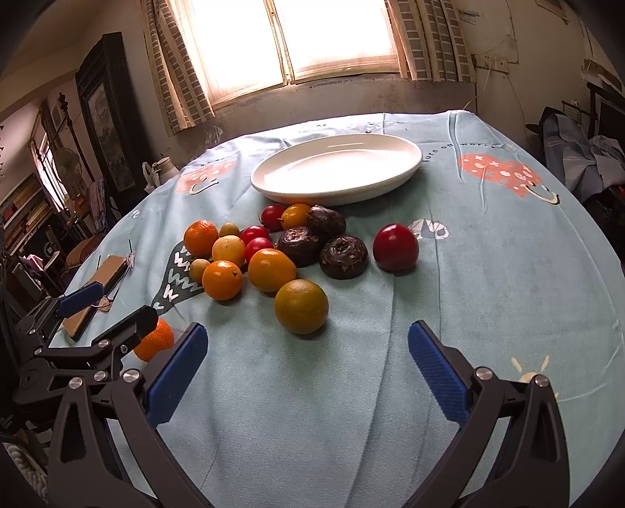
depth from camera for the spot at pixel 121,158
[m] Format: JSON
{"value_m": 1.205}
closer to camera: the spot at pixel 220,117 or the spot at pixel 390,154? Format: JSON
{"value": "spot at pixel 390,154"}
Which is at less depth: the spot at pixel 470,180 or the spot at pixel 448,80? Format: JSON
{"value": "spot at pixel 470,180"}
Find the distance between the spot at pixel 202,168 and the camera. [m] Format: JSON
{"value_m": 0.548}
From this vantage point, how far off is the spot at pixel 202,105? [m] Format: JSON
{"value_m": 1.009}
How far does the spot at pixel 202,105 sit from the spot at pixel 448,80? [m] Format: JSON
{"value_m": 1.191}
